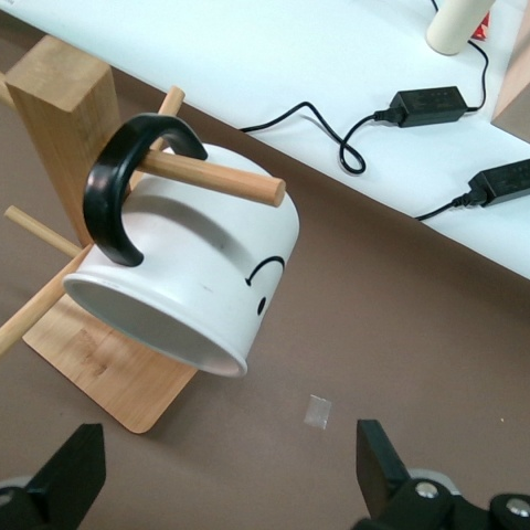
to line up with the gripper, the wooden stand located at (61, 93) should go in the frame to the right.
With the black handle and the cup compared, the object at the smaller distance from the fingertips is the cup.
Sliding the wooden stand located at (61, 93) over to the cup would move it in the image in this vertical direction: down.
